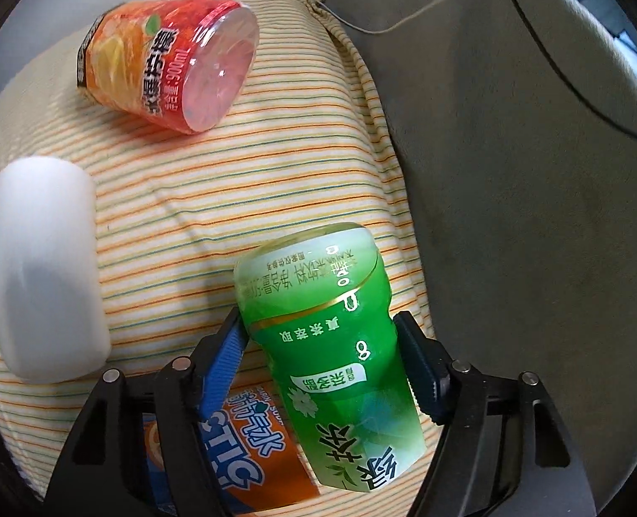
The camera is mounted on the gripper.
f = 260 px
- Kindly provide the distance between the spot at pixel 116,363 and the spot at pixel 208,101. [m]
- 0.16 m
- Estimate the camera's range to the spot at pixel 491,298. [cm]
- 16 cm
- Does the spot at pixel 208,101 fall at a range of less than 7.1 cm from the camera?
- no
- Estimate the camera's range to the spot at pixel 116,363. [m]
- 0.11 m
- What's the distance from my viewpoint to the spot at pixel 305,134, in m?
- 0.16 m
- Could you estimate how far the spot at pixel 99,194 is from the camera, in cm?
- 12 cm
